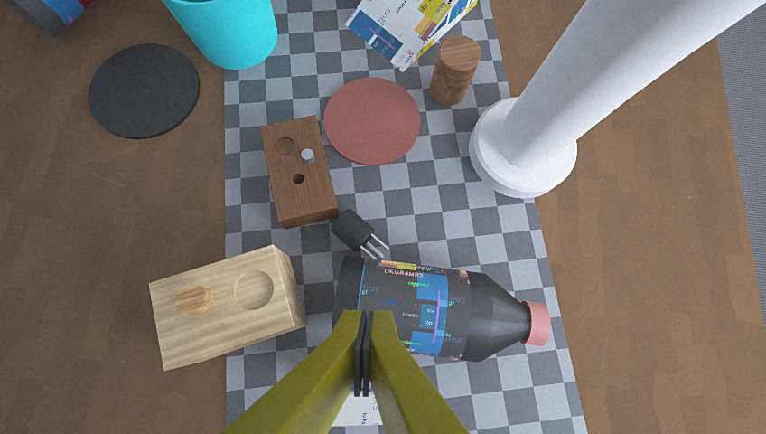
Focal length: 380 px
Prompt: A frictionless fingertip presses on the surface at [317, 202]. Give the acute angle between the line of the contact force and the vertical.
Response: 0°.

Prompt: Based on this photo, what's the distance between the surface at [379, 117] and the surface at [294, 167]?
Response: 9.4 cm.

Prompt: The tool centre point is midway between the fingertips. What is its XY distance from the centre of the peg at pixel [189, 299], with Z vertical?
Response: 11.1 cm.

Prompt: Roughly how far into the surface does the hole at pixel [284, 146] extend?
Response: 0.3 cm.

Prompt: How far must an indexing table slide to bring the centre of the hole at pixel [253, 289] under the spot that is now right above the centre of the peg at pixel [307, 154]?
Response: 10.9 cm.

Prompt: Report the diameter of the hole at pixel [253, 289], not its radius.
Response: 2.6 cm.

